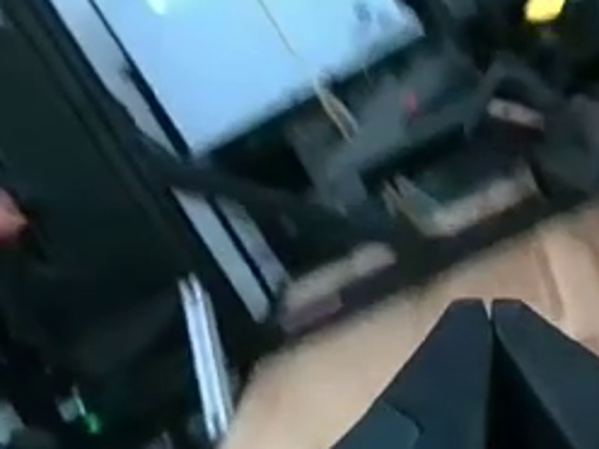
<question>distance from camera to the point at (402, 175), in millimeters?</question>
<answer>1172 mm, roughly.</answer>
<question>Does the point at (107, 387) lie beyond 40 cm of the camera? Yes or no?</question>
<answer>yes</answer>
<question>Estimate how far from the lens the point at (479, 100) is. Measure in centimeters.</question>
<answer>It's 51.2 cm away.</answer>
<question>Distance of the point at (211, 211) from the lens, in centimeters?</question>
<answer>Roughly 85.2 cm from the viewpoint.</answer>
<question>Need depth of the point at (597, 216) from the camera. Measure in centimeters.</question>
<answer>Depth: 66.6 cm.</answer>
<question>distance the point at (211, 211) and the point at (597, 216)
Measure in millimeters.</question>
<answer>400 mm or so.</answer>
